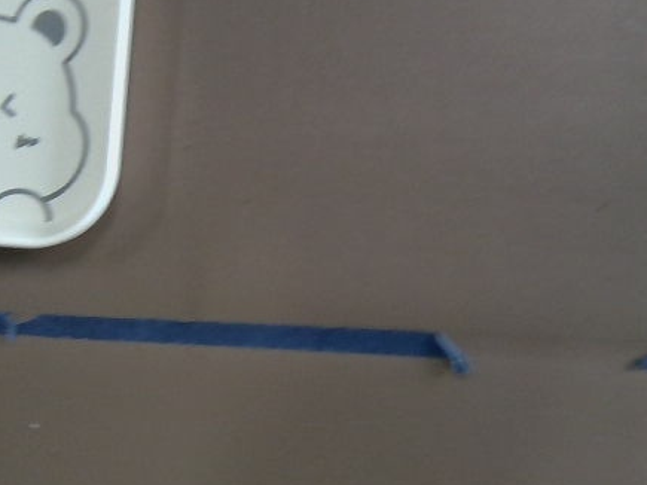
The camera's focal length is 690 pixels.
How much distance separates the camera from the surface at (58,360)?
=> About 28.8 centimetres from the camera.
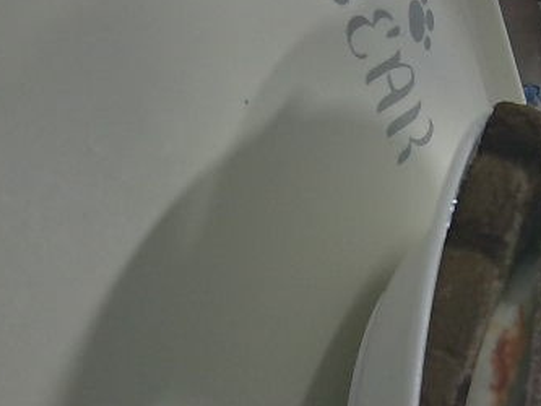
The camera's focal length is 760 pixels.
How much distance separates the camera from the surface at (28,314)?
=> About 13.5 centimetres from the camera.
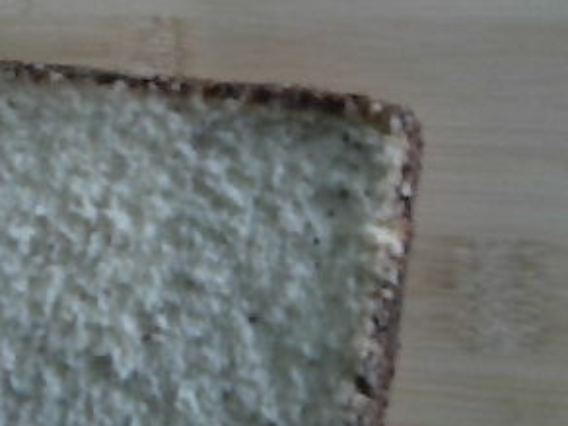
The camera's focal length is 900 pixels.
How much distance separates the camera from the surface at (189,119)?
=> About 13.7 centimetres from the camera.
